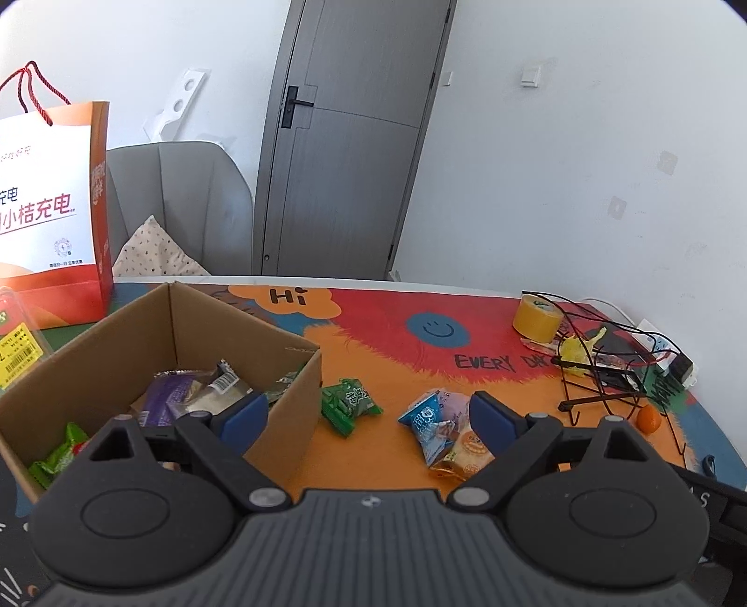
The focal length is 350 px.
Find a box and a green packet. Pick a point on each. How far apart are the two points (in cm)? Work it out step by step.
Box: at (94, 346), depth ~ 19.1 cm
Green packet: at (348, 405), depth ~ 29.7 cm
Gap in the image plane ~ 18.8 cm
Depth gap = 29.7 - 19.1 = 10.6 cm
Straight-line distance = sqrt(gap in the image plane**2 + depth gap**2) = sqrt(18.8**2 + 10.6**2) = 21.6 cm
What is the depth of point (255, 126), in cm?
154.0
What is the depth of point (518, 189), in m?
1.098
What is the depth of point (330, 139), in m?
1.693
